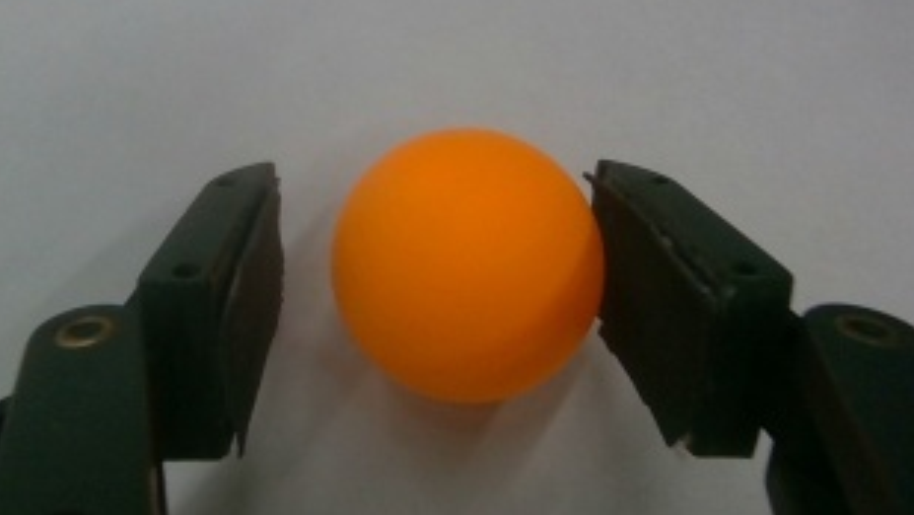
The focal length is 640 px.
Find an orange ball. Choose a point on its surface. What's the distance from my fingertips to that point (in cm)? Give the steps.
Where the fingertips would meet: at (427, 214), depth ≈ 11.4 cm
Orange ball: at (465, 238), depth ≈ 8.2 cm
Forward = object depth − fingertip depth = 8.2 − 11.4 = -3.2 cm
Right of the fingertips ≈ 0.2 cm
Down from the fingertips ≈ 0.1 cm
Distance = √(forward² + right² + down²) = √((-3.2)² + 0.2² + 0.1²) = 3.2 cm
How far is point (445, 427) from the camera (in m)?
0.105
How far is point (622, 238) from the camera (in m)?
0.085
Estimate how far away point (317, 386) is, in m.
0.106
